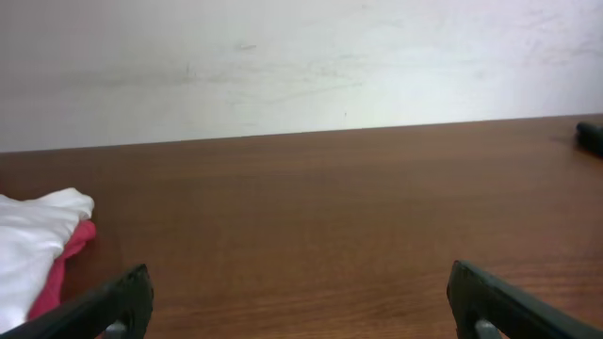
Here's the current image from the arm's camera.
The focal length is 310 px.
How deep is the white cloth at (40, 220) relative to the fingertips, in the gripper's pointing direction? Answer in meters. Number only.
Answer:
0.191
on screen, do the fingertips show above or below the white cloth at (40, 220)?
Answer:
Below
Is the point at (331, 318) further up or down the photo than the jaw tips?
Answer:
Down
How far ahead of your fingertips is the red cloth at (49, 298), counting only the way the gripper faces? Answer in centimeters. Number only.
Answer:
12.5
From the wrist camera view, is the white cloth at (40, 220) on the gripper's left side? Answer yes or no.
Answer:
Yes
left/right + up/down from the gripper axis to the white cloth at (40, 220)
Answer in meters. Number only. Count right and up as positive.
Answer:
(-0.275, -0.116)
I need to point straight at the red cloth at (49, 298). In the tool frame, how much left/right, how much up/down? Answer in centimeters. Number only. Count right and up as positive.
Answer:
(-23.0, -15.4)
